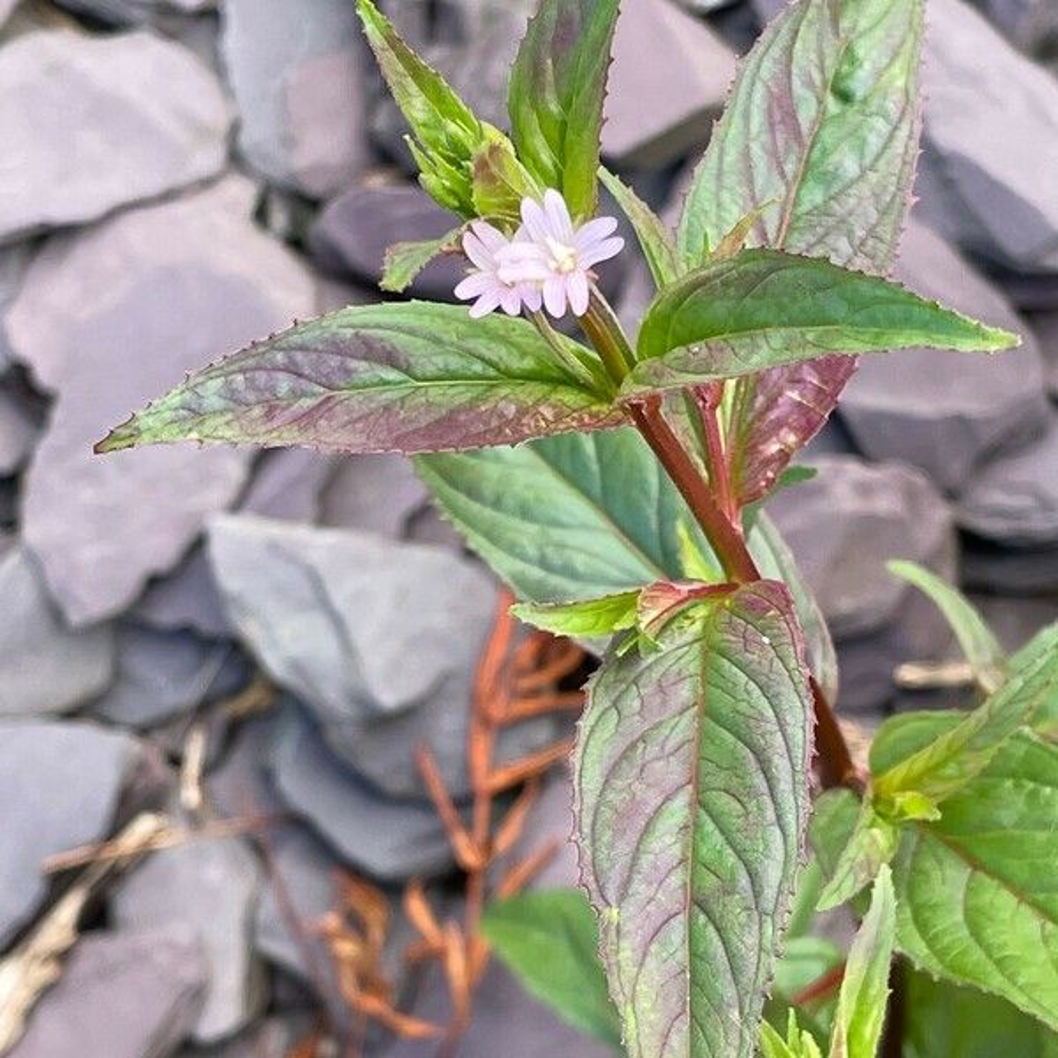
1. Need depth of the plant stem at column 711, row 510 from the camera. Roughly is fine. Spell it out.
Two hundred forty-three millimetres.
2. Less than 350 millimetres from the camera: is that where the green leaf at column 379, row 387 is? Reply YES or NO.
YES.
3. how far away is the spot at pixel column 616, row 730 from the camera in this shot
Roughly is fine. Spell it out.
Two hundred thirty-six millimetres.
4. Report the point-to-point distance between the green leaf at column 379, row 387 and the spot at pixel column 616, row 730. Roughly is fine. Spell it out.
Forty-seven millimetres.
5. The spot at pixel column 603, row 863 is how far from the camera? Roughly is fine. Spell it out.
Two hundred twenty-eight millimetres.
